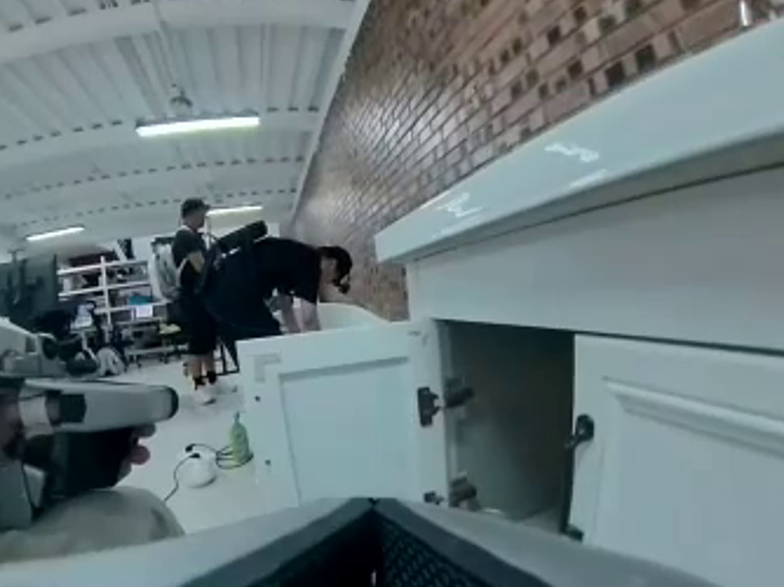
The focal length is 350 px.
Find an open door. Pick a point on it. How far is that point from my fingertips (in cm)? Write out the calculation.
Where the fingertips would meet: pixel (354, 485), depth ≈ 10.7 cm
Open door: pixel (339, 412), depth ≈ 50.3 cm
Forward = object depth − fingertip depth = 50.3 − 10.7 = 39.6 cm
Right of the fingertips ≈ -4.7 cm
Down from the fingertips ≈ 8.3 cm
Total distance = √(forward² + right² + down²) = √(39.6² + (-4.7)² + 8.3²) = 40.7 cm
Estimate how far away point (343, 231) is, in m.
2.918
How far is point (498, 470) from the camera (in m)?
0.593
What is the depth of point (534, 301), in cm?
31.3
